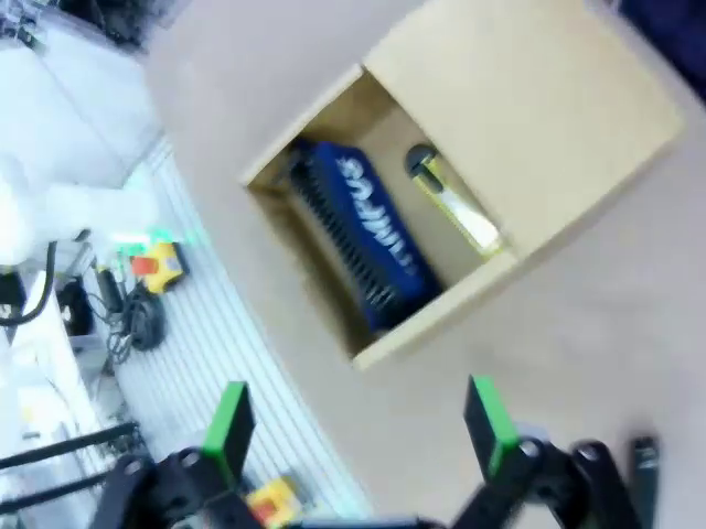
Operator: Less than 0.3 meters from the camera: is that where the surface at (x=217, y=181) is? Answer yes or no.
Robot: No.
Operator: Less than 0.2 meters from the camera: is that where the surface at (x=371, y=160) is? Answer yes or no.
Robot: No.
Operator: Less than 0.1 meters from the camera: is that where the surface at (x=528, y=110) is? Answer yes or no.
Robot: No.
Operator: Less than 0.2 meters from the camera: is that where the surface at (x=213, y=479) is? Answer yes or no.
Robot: Yes.
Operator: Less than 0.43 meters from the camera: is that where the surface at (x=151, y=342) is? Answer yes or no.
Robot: No.
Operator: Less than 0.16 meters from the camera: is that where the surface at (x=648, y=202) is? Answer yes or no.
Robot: No.
